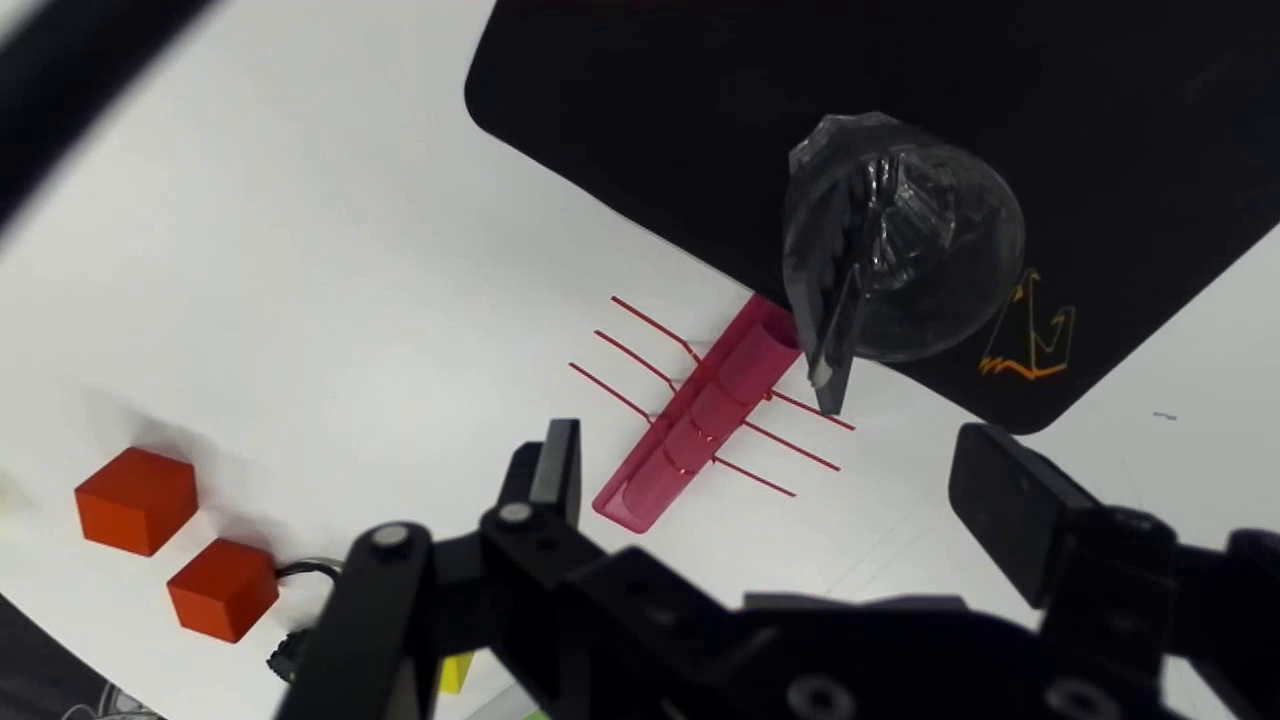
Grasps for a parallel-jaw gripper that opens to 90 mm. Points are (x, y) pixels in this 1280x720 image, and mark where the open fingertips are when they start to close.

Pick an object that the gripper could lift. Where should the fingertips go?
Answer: [[799, 351], [1046, 216]]

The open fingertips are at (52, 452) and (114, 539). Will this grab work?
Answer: No

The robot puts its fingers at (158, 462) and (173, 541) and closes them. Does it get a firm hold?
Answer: Yes

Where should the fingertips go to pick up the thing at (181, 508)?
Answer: [[92, 453], [195, 534]]

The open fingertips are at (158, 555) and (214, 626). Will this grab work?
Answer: No

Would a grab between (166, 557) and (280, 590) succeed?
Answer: Yes

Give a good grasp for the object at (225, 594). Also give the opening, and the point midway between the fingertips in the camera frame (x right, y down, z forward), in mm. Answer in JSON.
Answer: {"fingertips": [[187, 549], [267, 619]], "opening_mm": 83, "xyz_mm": [-306, 173, 523]}

